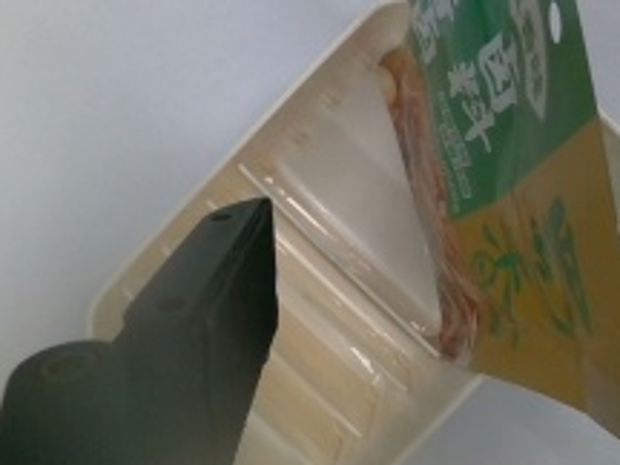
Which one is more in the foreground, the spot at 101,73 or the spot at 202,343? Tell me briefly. The spot at 202,343, it seems.
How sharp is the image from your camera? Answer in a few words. Soft and slightly blurry
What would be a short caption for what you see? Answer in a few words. Green and yellow packet over a pale tray
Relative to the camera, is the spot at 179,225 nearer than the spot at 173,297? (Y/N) N
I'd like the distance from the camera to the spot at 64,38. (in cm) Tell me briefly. Somewhere near 35.3 centimeters.
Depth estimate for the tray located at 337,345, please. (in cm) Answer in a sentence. I'd estimate 33.9 centimeters.
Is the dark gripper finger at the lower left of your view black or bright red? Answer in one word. Black
